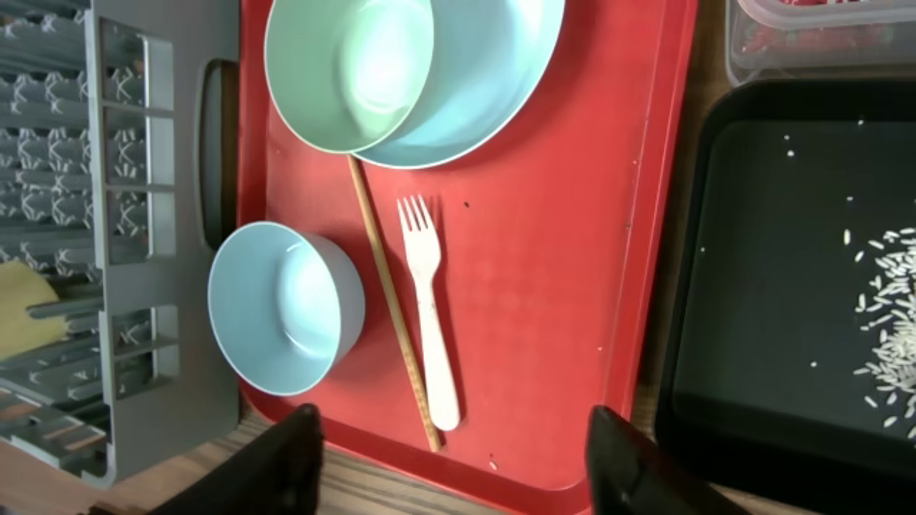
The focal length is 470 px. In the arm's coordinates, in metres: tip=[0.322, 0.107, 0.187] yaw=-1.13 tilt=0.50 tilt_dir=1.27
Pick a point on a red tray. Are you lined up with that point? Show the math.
Red tray: pixel (548, 209)
Where the gripper would land: (578, 287)
Error right in the picture ≈ -0.019 m
Error up in the picture ≈ 0.046 m
Picture right, in the arm's axes = (cos(yaw), sin(yaw)) = (cos(-1.13), sin(-1.13)) = (0.427, -0.904)
Picture up, in the arm's axes = (-sin(yaw), cos(yaw)) = (0.904, 0.427)
Move = error right × picture right + error up × picture up = -0.019 × (0.427, -0.904) + 0.046 × (0.904, 0.427) = (0.033, 0.037) m
New position = tip + move = (0.322, 0.107) + (0.033, 0.037) = (0.355, 0.144) m
Distance to move = √(0.033² + 0.037²) = 0.050 m
Lined up (within 0.02 m)? 0.050 ≥ 0.02, so no
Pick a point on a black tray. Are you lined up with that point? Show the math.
Black tray: pixel (767, 424)
Where the gripper would land: (578, 287)
Error right in the picture ≈ 0.099 m
Error up in the picture ≈ -0.066 m
Picture right, in the arm's axes = (cos(yaw), sin(yaw)) = (cos(-1.13), sin(-1.13)) = (0.427, -0.904)
Picture up, in the arm's axes = (-sin(yaw), cos(yaw)) = (0.904, 0.427)
Move = error right × picture right + error up × picture up = 0.099 × (0.427, -0.904) + (-0.066) × (0.904, 0.427) = (-0.017, -0.118) m
New position = tip + move = (0.322, 0.107) + (-0.017, -0.118) = (0.305, -0.011) m
Distance to move = √((-0.017)² + (-0.118)²) = 0.119 m
Lined up (within 0.02 m)? 0.119 ≥ 0.02, so no
